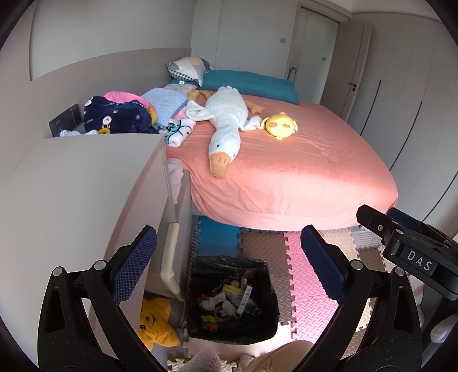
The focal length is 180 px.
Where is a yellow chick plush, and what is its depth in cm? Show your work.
Pixel: (280, 126)
Opposite edges: (273, 114), (285, 138)
Apparent span = sqrt((285 - 273)^2 + (138 - 114)^2) = 27 px
Actual span: about 16.0 cm
Depth = focal length * actual span / apparent span = 180 * 16.0 / 27 = 106.7 cm
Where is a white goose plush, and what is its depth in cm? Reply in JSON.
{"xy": [226, 126], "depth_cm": 83.2}
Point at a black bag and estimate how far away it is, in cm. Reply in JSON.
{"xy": [232, 298], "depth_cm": 69.6}
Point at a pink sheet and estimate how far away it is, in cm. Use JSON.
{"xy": [300, 172], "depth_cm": 81.1}
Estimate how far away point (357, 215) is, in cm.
13.5
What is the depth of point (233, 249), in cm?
95.9
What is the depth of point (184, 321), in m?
0.628
